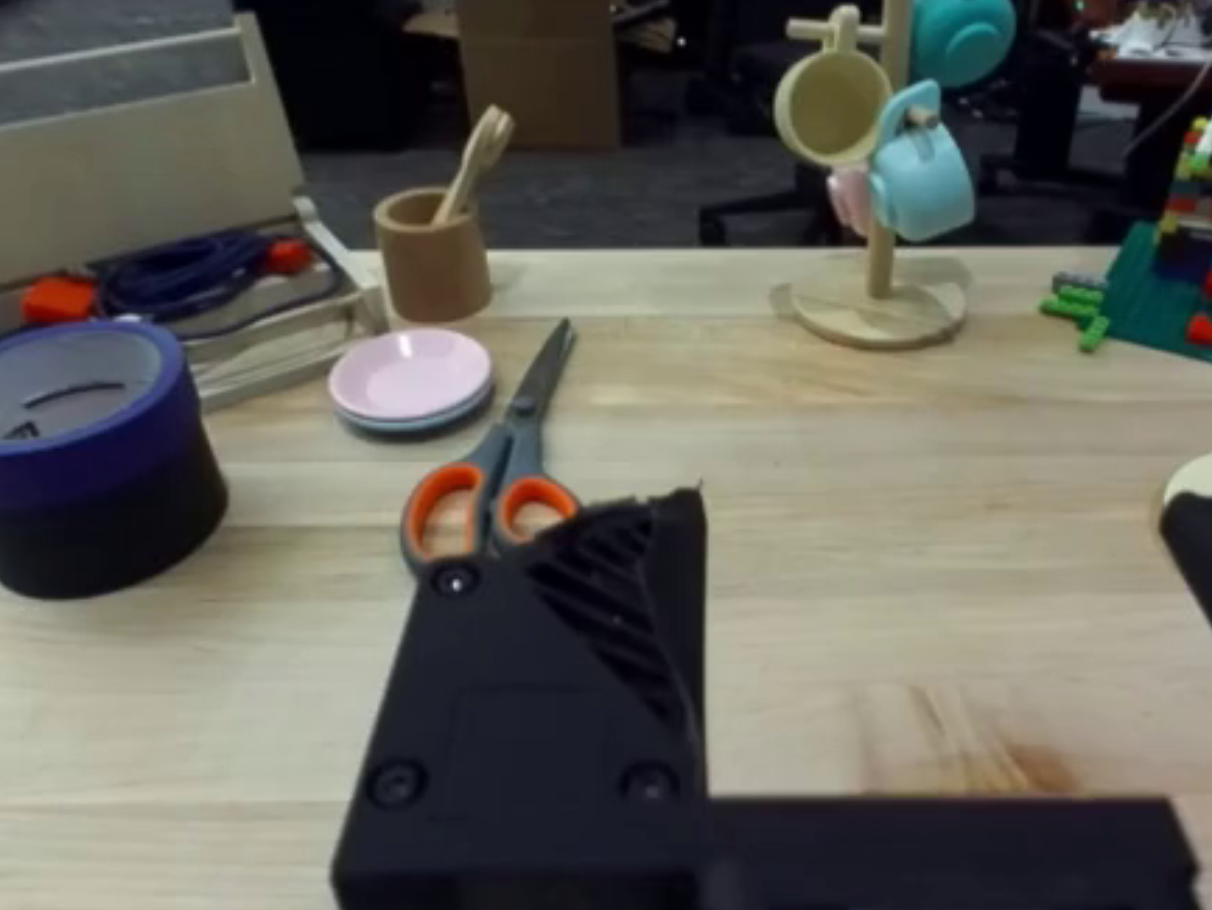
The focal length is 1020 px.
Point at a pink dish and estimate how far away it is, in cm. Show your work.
Location: (412, 373)
Endpoints: (328, 383), (490, 367)
Size in pixels = √((490 - 328)² + (383 - 367)²) = 163 px
Physical size ≈ 7.9 cm
Distance = focal length · physical size / size in pixels = 1020 · 7.9 / 163 = 49.4 cm
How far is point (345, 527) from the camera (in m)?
0.446
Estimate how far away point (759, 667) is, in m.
0.380
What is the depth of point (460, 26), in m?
2.903
